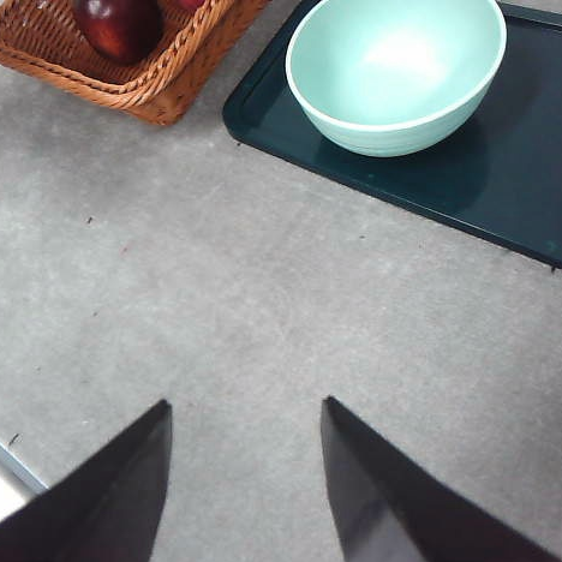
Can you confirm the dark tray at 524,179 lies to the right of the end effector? yes
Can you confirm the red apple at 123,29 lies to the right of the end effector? no
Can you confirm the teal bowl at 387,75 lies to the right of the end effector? yes
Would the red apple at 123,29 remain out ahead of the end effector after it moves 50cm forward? no
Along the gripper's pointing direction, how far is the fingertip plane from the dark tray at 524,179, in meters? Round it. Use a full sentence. Moving straight along its axis, the tool tip reaches the level of the dark tray at 524,179 after 0.21m.
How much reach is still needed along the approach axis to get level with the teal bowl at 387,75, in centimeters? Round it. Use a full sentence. The approach-axis offset between the TCP and the teal bowl at 387,75 is 29cm.
